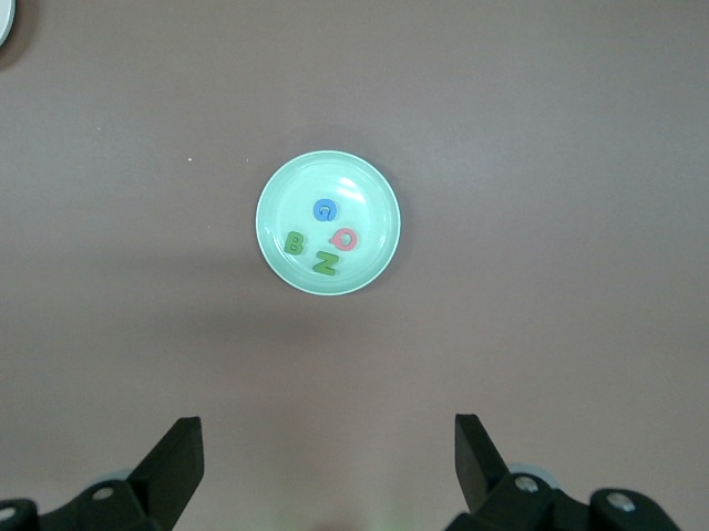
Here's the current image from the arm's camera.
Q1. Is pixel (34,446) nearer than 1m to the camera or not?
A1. yes

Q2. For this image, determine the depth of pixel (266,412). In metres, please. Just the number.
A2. 0.66

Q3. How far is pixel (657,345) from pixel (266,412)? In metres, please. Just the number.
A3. 0.60

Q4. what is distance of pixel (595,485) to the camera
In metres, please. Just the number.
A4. 0.67

